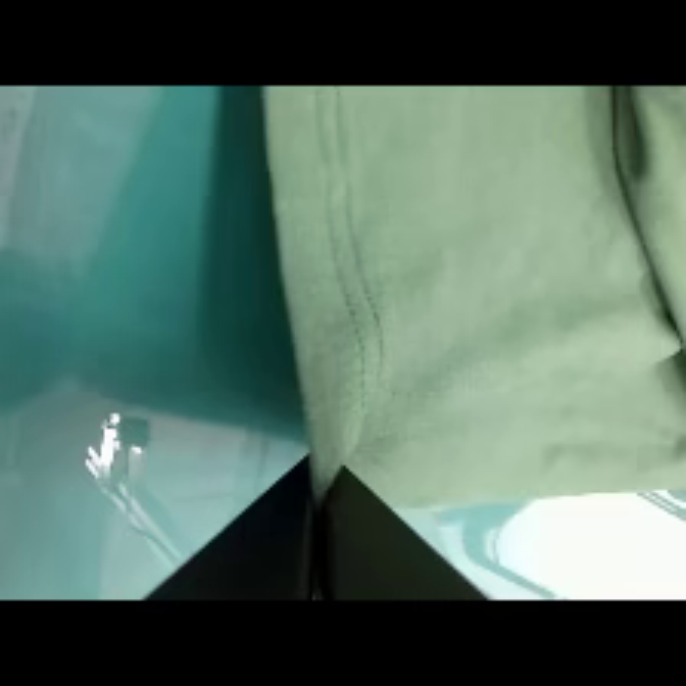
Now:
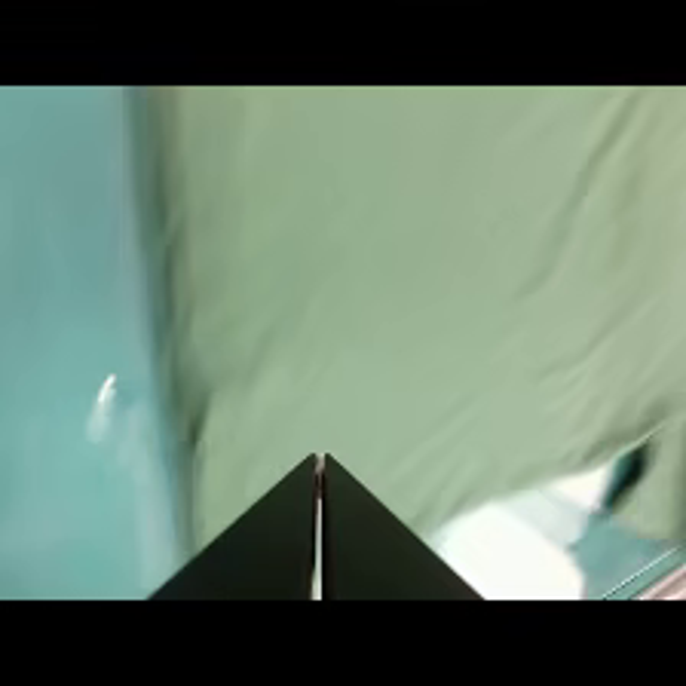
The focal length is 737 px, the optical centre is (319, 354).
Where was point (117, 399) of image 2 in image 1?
moved
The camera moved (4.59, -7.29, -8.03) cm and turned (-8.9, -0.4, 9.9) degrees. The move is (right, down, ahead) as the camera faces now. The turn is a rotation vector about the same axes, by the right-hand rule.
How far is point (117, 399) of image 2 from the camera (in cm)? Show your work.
Match in image 1: it moved, so can't triangulate
Estimated depth ≈ 27.4 cm
